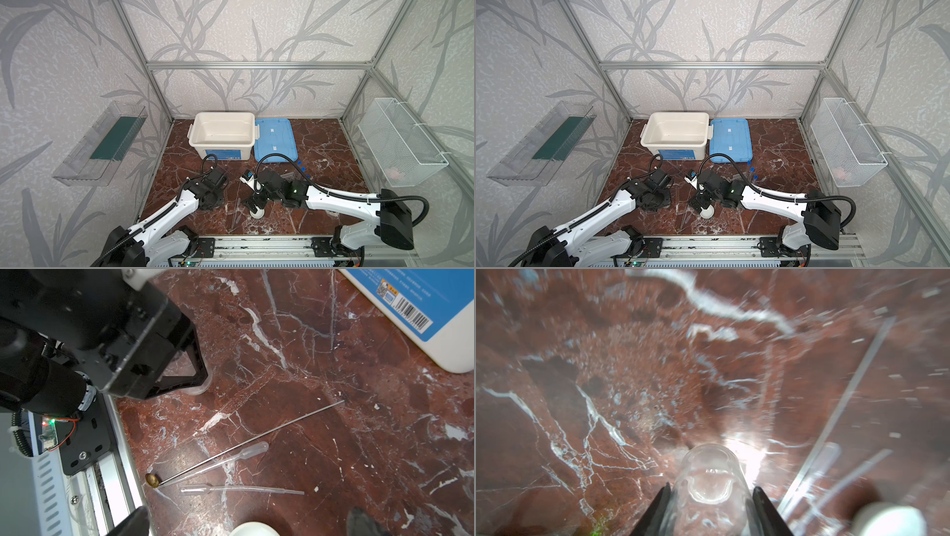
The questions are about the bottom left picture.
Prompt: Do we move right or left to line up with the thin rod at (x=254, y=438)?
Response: Right.

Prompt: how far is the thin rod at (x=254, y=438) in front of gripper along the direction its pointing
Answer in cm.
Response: About 13.4 cm.

